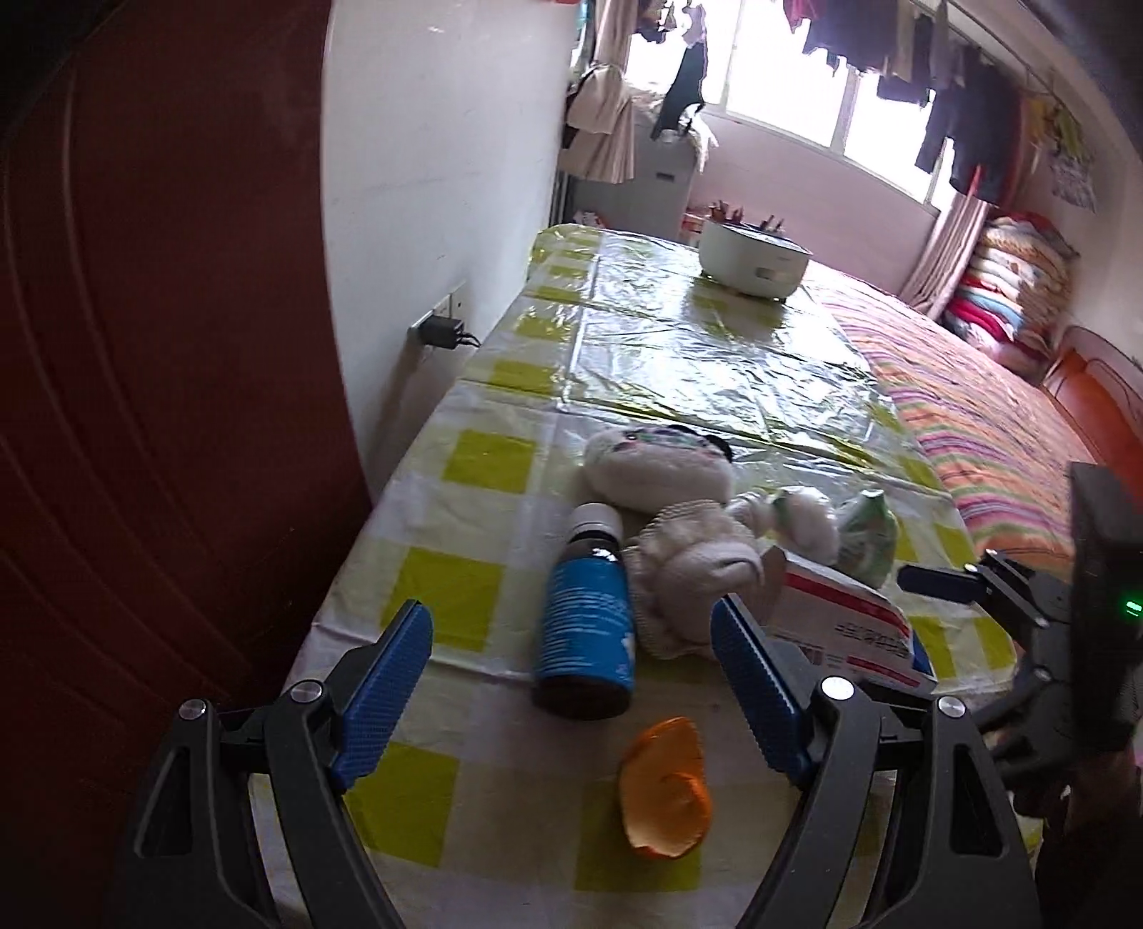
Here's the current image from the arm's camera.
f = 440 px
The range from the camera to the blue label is 17 cm.
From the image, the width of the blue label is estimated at 4 cm.
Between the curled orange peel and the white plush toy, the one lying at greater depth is the white plush toy.
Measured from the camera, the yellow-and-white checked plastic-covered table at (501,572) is 23 cm away.
